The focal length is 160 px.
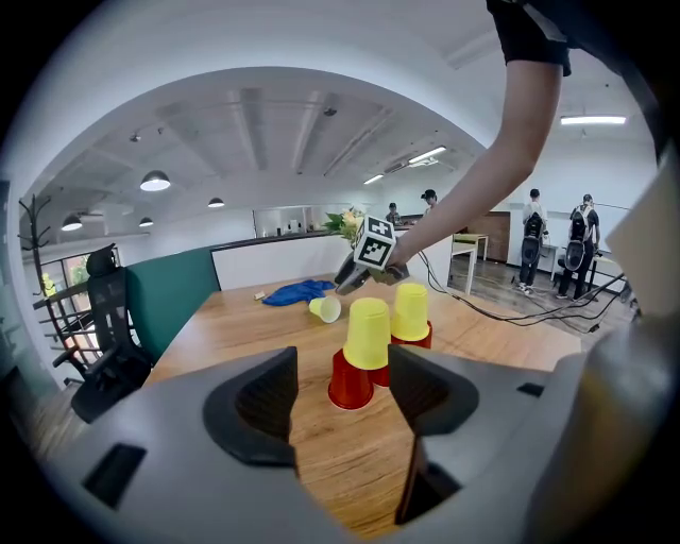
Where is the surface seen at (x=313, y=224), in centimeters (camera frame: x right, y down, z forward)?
(-94.1, -163.7, 556.0)

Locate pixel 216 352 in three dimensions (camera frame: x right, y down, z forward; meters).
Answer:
(-0.299, 0.198, 0.304)

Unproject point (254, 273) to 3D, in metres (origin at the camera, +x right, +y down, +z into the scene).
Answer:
(-0.435, 0.016, 0.755)

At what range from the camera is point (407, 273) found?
369 millimetres

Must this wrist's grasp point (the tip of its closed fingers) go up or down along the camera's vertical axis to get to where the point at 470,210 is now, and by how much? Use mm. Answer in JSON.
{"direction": "up", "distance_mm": 160}

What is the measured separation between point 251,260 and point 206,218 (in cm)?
552.2

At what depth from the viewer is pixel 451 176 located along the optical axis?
12.449 ft

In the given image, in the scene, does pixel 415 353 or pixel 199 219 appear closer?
pixel 415 353

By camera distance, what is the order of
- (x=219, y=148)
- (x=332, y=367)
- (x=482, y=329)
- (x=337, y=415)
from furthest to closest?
1. (x=219, y=148)
2. (x=482, y=329)
3. (x=332, y=367)
4. (x=337, y=415)

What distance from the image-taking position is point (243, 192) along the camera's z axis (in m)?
4.512

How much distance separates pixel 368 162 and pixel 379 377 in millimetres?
5842

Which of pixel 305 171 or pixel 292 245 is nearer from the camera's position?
pixel 292 245

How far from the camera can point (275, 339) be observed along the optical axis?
1.192ft

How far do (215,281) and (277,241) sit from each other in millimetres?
385

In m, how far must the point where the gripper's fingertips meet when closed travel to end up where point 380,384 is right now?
0.189

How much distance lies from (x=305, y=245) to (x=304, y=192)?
5253mm

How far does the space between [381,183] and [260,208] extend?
4.541 metres

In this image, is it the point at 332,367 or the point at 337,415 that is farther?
the point at 332,367

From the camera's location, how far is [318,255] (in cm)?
85.6

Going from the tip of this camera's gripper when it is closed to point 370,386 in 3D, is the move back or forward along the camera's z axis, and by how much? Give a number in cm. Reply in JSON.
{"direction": "forward", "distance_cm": 10.5}

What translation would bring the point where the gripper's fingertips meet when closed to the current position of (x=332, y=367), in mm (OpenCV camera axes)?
(-24, 133, 170)

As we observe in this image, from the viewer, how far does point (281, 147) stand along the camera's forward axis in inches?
137.32

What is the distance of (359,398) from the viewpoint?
0.195 metres

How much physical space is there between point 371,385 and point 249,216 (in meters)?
5.854

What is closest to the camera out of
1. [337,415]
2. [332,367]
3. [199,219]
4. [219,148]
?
[337,415]

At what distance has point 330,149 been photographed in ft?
12.720

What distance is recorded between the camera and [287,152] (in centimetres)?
381.7
